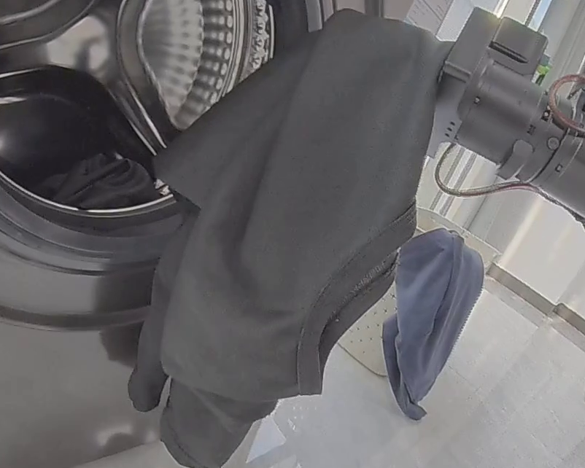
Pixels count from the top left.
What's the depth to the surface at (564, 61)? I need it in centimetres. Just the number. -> 186.1
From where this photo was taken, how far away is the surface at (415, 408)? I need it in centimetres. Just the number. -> 69.8
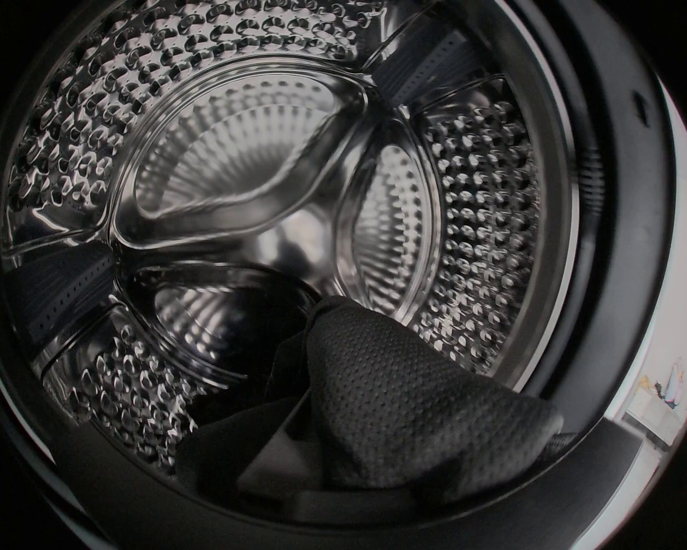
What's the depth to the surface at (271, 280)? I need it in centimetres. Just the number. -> 21.9
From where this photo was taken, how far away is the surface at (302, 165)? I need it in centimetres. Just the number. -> 19.1
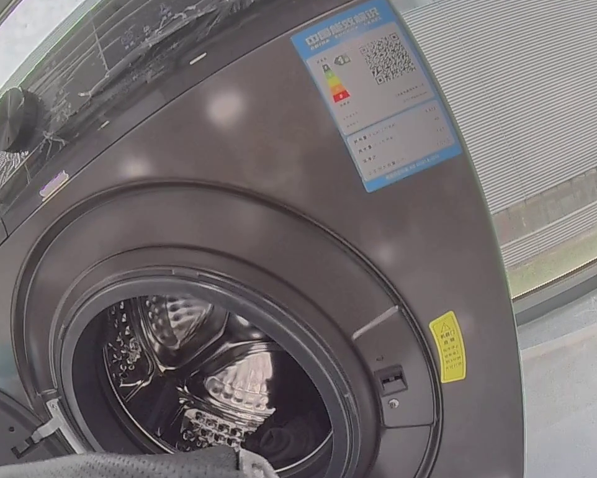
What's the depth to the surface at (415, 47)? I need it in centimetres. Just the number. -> 18.6
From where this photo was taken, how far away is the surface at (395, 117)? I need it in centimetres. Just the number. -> 19.3
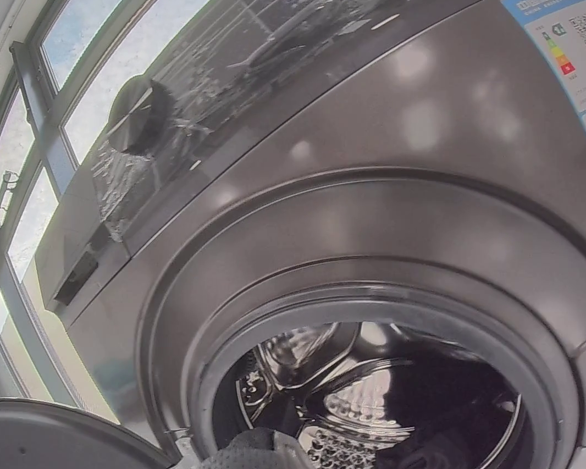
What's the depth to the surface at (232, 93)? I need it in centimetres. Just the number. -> 16.4
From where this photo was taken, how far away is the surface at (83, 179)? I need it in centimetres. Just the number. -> 23.4
